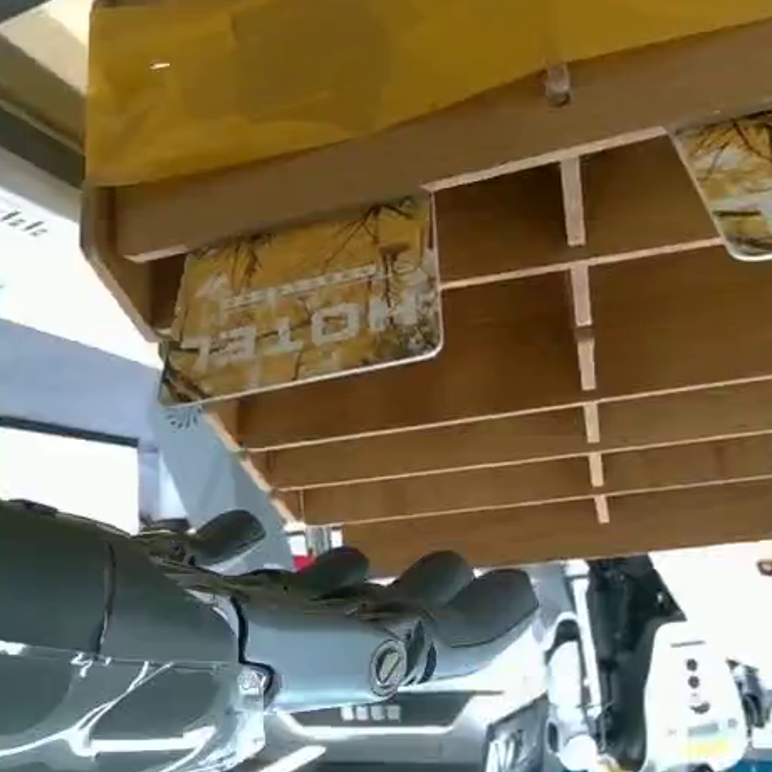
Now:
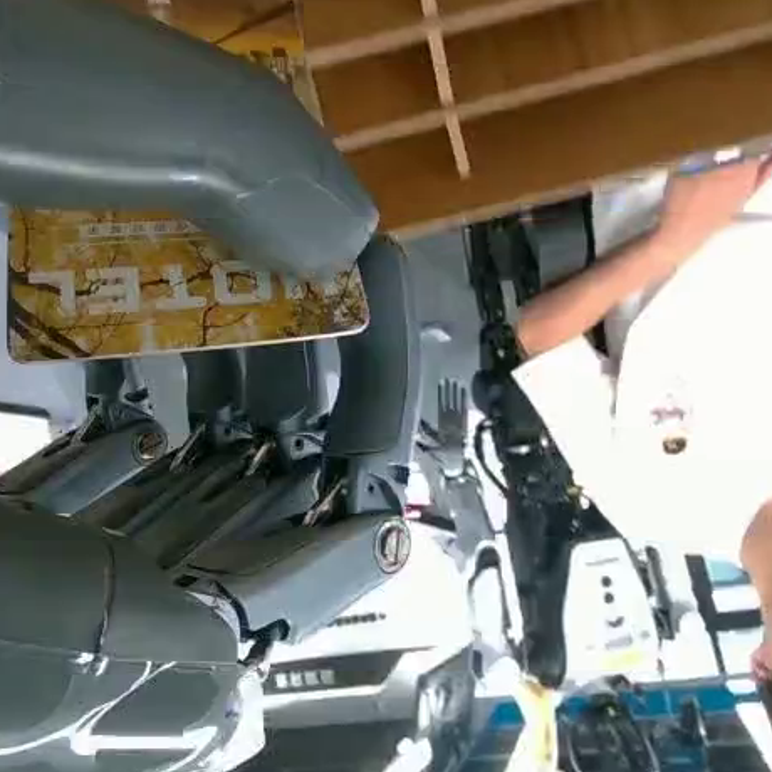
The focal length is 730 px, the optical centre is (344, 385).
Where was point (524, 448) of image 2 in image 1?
hidden
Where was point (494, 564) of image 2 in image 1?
[574, 637]
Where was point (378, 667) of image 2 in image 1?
[447, 709]
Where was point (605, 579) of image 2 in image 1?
[690, 662]
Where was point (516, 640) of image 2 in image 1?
[594, 716]
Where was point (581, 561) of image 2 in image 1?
[666, 641]
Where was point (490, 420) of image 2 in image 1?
hidden
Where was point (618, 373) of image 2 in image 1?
hidden
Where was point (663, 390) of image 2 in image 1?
hidden
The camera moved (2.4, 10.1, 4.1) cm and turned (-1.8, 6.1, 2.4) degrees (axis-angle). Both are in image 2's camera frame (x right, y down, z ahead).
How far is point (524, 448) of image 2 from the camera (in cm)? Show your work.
In image 1: hidden, so can't triangulate
Depth by eye: about 202.3 cm
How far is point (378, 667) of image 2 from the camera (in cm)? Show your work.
In image 1: (447, 709)
Lens distortion: small
Corrected for the turn = (447, 709) rotated by (1.8, -6.1, -2.4) degrees = (380, 676)
Parallax in y = 676 - 667 = 9 px, too small to triangulate
Depth by eye: about 719.2 cm
